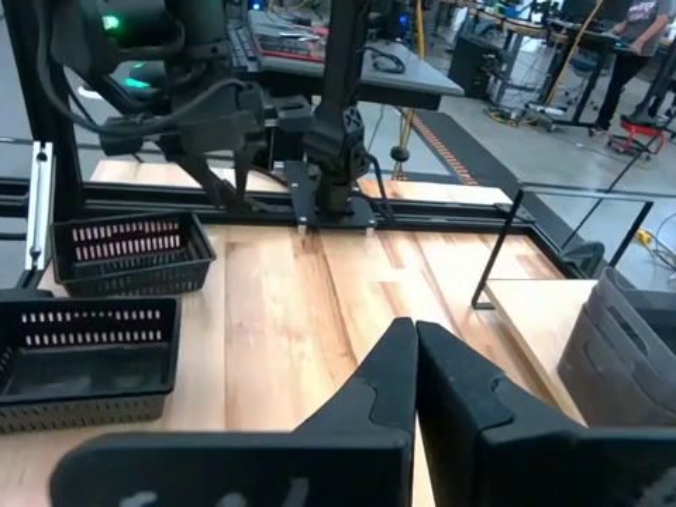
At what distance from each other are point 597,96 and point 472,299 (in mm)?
5003

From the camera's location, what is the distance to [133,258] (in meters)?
0.58

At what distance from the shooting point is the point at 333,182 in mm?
679

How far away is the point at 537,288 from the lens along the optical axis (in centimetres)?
59.3

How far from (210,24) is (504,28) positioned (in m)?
4.91

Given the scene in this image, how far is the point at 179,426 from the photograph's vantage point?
40.8 cm

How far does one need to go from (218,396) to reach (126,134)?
0.25 metres

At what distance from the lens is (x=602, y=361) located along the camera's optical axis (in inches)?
16.11

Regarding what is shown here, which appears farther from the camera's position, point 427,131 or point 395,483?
point 427,131

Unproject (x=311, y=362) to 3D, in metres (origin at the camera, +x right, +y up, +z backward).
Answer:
(-0.027, -0.117, -0.491)

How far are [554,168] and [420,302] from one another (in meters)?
3.44

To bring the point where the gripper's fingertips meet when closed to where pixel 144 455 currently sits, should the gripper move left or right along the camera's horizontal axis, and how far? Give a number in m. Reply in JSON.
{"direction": "left", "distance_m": 0.034}

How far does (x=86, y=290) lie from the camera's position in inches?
18.96

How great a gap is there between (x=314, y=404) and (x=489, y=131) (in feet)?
13.24

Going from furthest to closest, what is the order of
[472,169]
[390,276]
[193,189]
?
[472,169] → [193,189] → [390,276]

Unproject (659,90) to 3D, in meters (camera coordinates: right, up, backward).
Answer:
(3.047, 1.542, -4.049)

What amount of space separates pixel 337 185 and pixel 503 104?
15.320 feet

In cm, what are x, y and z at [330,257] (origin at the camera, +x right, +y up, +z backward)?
(-0.9, -0.5, -65.7)

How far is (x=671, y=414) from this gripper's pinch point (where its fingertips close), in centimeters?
36.6

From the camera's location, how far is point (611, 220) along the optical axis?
2.89 metres

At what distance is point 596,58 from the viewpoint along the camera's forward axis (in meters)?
4.23

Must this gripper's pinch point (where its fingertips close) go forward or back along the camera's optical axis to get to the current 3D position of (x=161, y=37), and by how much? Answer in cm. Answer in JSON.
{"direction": "forward", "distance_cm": 24.0}

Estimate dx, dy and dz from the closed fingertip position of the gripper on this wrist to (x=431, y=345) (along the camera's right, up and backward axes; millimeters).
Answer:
(-1, 1, 20)

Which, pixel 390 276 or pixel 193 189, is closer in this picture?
pixel 390 276

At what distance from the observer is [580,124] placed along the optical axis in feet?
14.65

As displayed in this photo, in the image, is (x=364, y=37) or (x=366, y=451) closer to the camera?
(x=366, y=451)

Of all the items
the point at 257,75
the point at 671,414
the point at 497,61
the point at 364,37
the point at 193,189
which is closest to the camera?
the point at 671,414
